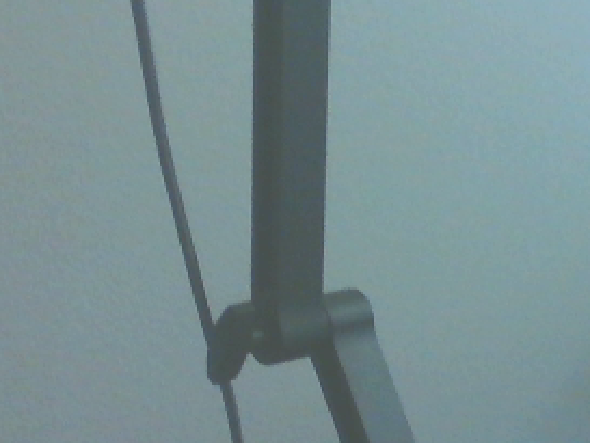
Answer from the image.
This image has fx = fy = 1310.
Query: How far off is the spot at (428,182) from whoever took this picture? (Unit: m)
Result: 0.882 meters
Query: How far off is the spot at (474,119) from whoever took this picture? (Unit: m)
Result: 0.882 meters
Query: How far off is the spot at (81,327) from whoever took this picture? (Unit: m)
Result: 0.767 meters
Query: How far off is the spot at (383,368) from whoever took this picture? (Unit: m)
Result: 0.588 meters
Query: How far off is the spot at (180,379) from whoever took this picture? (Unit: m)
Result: 0.828 meters
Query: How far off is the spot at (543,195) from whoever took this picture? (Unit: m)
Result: 0.959 meters
